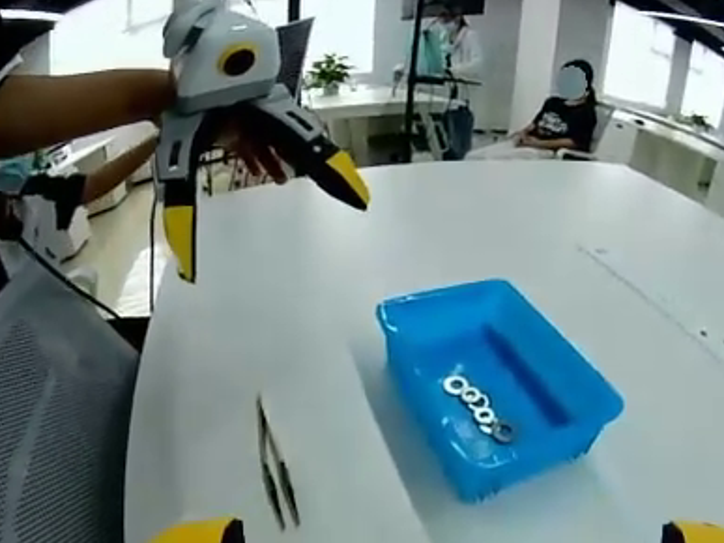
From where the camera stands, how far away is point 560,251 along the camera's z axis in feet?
1.62

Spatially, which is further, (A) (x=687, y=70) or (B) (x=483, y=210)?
(A) (x=687, y=70)

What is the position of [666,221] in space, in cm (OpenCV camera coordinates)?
(58.9, -13.1, 61.7)

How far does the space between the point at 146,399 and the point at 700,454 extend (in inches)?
18.96

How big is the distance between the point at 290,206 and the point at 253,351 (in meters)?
0.37

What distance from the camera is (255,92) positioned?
0.27m

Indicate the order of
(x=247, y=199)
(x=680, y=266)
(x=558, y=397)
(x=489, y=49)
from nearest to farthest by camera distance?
(x=558, y=397) → (x=680, y=266) → (x=247, y=199) → (x=489, y=49)

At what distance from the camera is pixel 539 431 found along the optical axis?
24.7 cm

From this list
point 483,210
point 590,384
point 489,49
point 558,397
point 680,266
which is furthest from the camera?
point 489,49

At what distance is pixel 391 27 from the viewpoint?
12.101 feet

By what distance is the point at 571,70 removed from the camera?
1923mm

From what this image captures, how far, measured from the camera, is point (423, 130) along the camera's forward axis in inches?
97.53

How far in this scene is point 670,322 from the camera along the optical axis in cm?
34.7

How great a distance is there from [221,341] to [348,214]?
1.045 feet

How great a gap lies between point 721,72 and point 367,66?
5.14 meters

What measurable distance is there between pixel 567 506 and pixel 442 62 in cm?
205.1

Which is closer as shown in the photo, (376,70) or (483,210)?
(483,210)

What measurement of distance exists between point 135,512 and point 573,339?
16.11 inches

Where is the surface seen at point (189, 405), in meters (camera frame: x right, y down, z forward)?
(-0.153, 0.104, 0.305)

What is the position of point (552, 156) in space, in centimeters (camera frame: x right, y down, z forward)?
(98.4, -66.8, 191.8)

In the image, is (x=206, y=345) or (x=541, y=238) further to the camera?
(x=541, y=238)

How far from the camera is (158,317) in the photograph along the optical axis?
0.43 metres

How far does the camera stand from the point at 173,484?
23.8 centimetres
